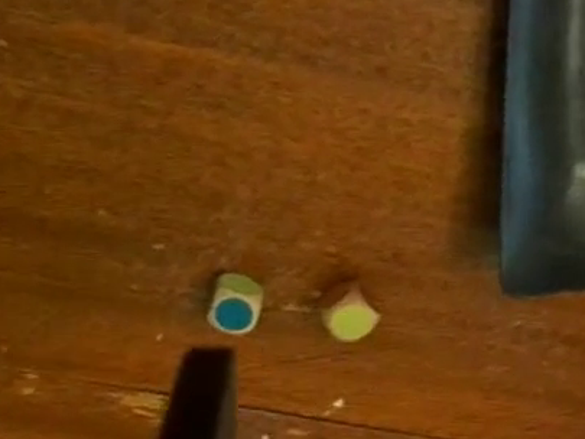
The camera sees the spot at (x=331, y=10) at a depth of 411 millimetres.
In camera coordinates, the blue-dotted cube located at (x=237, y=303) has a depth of 447 millimetres.
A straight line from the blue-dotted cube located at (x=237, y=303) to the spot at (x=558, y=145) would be 146 millimetres long.
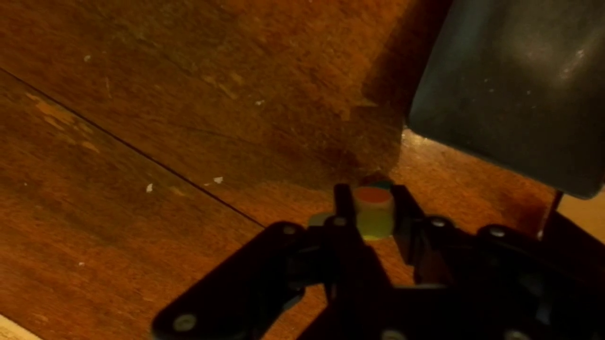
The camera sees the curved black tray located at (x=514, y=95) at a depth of 165 millimetres.
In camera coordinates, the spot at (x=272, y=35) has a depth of 167 millimetres.
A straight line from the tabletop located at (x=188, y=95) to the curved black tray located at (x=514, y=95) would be 160 millimetres long.
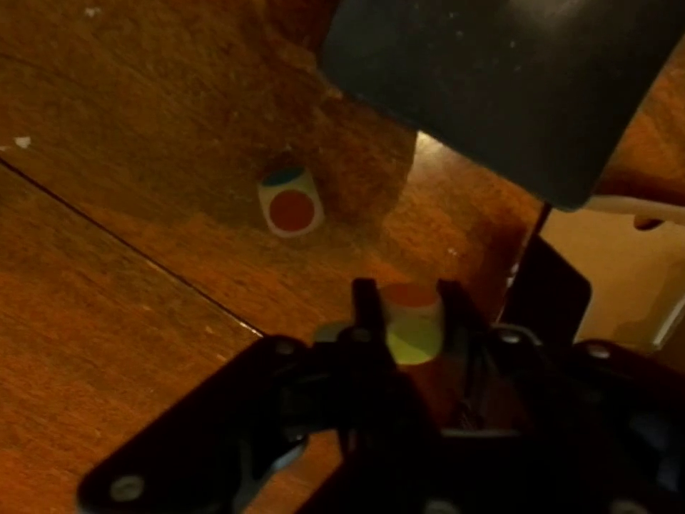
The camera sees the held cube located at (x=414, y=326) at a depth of 153 millimetres.
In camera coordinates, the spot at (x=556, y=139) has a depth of 170 millimetres.
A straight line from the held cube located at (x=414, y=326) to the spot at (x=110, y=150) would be 118 millimetres long.
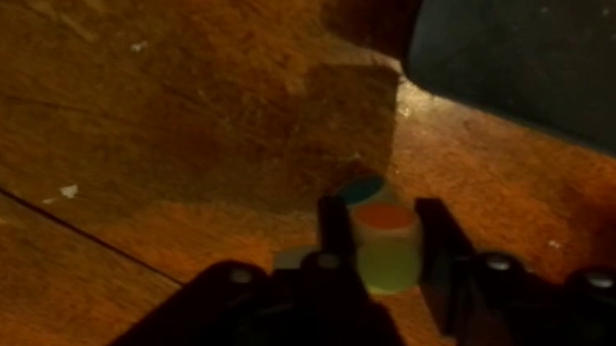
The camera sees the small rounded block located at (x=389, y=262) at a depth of 151 millimetres.
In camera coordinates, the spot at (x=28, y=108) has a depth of 168 millimetres.
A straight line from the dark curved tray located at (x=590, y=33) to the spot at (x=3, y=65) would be 164 millimetres long.
